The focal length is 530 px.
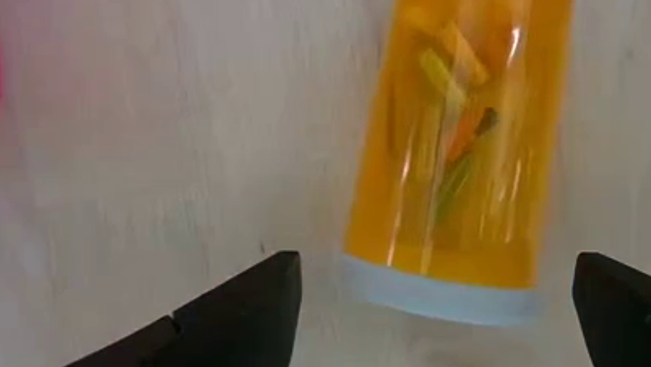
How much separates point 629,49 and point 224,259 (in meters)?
0.121

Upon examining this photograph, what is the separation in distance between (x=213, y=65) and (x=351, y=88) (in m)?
0.037

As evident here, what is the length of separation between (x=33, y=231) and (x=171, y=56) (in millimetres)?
62

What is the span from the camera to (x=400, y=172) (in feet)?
0.363

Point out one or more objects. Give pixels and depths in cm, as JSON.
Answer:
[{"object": "toppled orange translucent pill bottle", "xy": [461, 138], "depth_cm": 10.7}]

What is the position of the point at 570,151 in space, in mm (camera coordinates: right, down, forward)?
(65, -8, 134)

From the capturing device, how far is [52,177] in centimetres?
15.0

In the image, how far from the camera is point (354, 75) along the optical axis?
0.457ft

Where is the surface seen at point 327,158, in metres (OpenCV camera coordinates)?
(0.001, -0.007, 0.142)

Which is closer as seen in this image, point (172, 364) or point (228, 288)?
point (172, 364)

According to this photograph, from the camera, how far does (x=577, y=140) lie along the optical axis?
0.437ft

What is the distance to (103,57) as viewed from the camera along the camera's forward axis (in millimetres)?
147

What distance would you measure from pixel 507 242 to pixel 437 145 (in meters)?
0.026

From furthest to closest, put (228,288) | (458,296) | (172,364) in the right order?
(458,296)
(228,288)
(172,364)

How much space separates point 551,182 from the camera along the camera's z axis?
0.135 m

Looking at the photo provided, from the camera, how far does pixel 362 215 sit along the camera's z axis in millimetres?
115

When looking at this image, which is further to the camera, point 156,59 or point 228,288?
point 156,59

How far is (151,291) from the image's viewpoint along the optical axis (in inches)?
5.88
